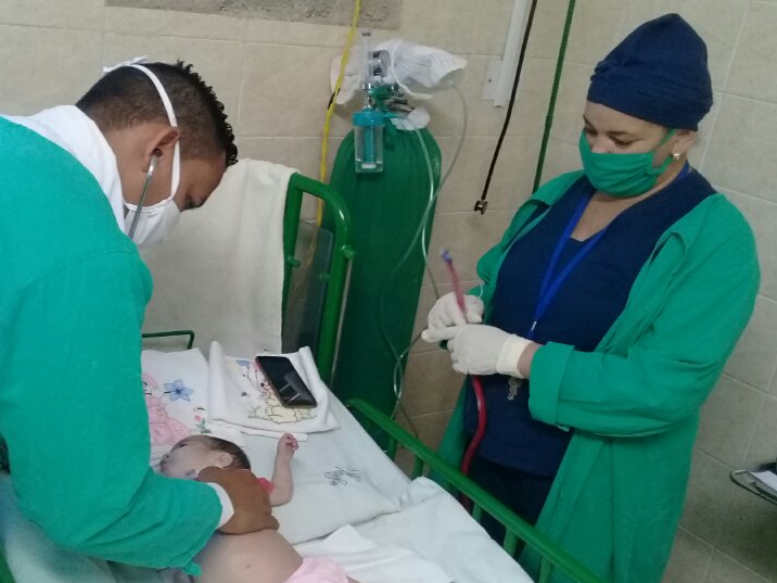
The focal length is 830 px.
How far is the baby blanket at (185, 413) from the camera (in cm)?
202.8
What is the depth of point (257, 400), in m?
2.066
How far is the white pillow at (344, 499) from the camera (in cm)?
178.9
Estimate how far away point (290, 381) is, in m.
2.131
